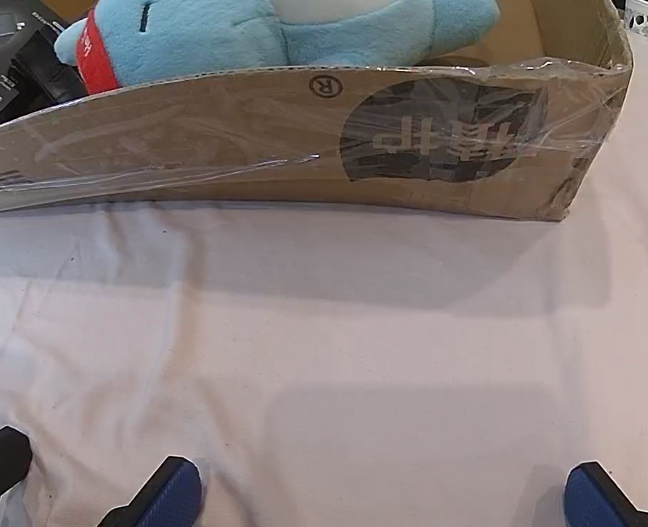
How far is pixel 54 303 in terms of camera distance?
0.551 ft

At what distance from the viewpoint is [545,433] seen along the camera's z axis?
10.7 cm

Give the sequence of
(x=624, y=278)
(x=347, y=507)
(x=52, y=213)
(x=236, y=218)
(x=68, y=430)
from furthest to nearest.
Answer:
(x=52, y=213), (x=236, y=218), (x=624, y=278), (x=68, y=430), (x=347, y=507)

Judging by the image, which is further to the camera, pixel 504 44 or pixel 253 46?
pixel 504 44

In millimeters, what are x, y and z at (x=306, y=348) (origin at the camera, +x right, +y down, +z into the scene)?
(-6, 27, 138)

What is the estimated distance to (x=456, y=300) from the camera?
147mm

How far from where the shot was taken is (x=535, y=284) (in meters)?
0.148

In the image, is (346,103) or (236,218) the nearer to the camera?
(346,103)

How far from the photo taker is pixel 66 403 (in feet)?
0.431

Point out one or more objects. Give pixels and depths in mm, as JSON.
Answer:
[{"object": "cardboard box", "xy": [249, 157], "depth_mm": 160}, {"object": "blue plush toy", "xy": [264, 11], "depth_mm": 157}]

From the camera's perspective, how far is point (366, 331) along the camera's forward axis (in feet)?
0.462

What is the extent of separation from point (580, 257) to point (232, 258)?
141mm

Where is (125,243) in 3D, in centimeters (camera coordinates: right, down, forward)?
(-9.2, -1.2, 18.8)

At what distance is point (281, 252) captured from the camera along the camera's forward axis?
6.76 inches

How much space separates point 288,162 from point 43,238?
0.489ft

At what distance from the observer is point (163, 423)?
0.123m

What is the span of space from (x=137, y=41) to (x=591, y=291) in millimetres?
204

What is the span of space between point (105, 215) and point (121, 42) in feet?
0.299
